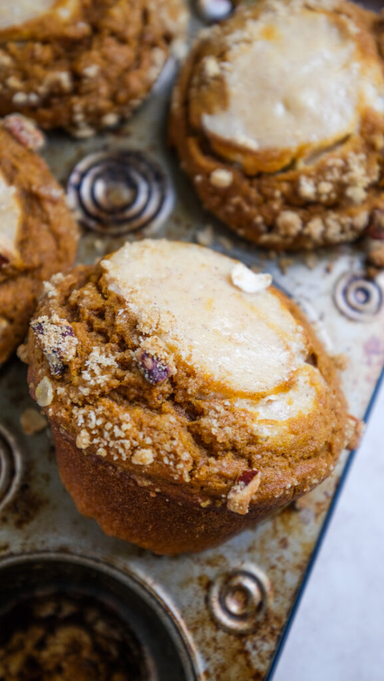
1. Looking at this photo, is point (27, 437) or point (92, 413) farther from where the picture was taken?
Point (27, 437)
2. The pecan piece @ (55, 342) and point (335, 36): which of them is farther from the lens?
Point (335, 36)
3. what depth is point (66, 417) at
22.4 centimeters
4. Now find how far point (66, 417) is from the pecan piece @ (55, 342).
1.8 centimeters
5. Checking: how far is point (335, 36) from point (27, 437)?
15.3 centimeters
